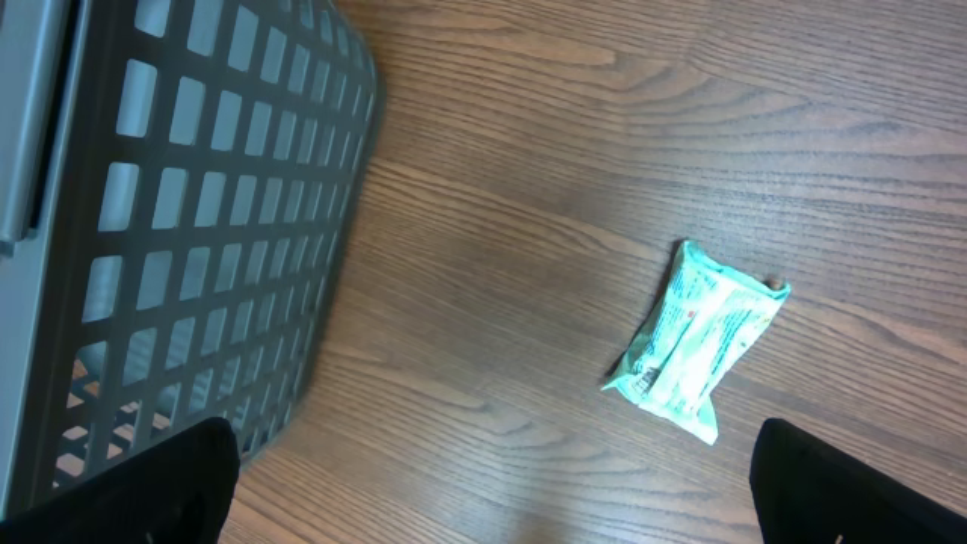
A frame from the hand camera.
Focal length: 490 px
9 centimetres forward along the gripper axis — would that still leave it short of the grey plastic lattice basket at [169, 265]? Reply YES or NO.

YES

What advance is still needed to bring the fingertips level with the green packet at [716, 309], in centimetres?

Ignoring sideways offset, the green packet at [716, 309] is ahead of the fingertips along the gripper's axis by 22.4 centimetres.

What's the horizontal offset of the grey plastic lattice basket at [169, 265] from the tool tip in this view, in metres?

The lateral move that lines the hand up with the grey plastic lattice basket at [169, 265] is 0.138 metres left.

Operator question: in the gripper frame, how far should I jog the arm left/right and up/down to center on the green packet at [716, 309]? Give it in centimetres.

The sideways and vertical offset from the gripper's axis to the green packet at [716, 309] is 16.1 centimetres right and 9.9 centimetres down.

